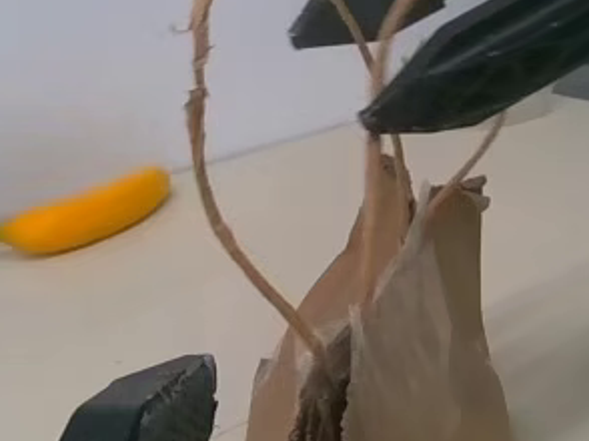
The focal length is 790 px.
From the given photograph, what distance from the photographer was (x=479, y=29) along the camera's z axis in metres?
0.19

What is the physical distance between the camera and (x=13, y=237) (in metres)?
0.62

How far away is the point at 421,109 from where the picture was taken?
18.7cm

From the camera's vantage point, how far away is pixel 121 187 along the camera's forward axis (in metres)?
0.66
